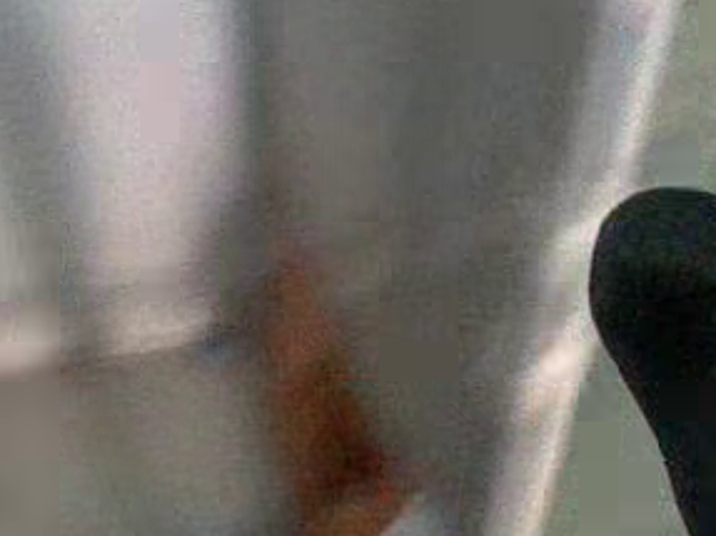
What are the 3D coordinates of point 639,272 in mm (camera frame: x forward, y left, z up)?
(98, -26, 0)

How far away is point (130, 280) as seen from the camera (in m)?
0.823

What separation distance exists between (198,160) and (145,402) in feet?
0.891

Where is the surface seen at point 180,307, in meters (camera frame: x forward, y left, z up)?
(0.857, 0.153, -0.035)

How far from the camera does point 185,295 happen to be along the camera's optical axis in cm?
84.8

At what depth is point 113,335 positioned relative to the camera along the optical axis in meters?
0.858

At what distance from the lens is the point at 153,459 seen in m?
0.949

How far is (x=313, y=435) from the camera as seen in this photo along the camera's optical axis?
0.857m

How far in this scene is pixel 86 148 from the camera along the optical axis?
0.729m

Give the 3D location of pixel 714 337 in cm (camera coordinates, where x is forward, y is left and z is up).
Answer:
(8.8, -2.9, -0.6)

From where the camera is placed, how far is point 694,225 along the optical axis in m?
0.092

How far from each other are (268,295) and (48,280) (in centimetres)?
18.7

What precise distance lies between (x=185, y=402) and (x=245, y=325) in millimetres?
110

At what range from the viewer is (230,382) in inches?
36.91

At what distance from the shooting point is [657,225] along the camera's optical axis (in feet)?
0.314

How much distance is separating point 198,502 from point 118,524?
0.074 meters
